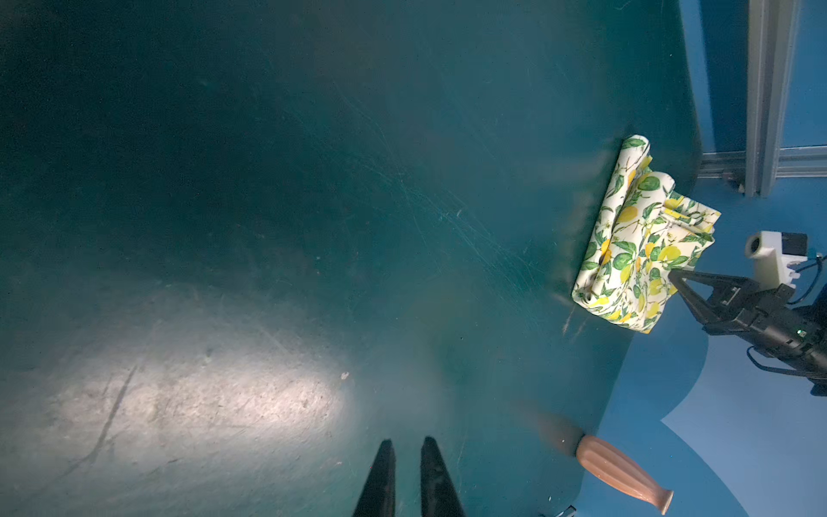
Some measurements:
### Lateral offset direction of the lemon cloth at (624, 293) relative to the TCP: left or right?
My answer: right.

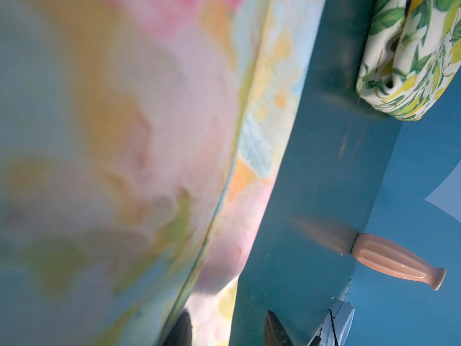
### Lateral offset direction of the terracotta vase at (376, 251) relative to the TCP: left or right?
My answer: right.

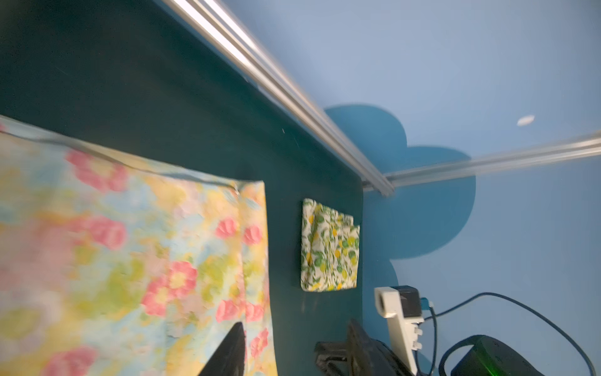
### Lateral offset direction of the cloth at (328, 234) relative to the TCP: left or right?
My answer: right.

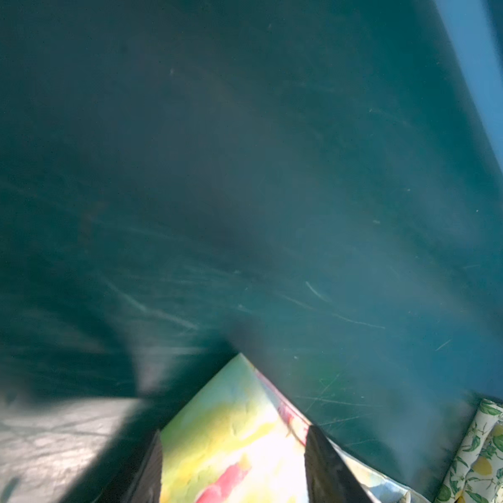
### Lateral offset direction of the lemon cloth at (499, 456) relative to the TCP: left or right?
My answer: right.

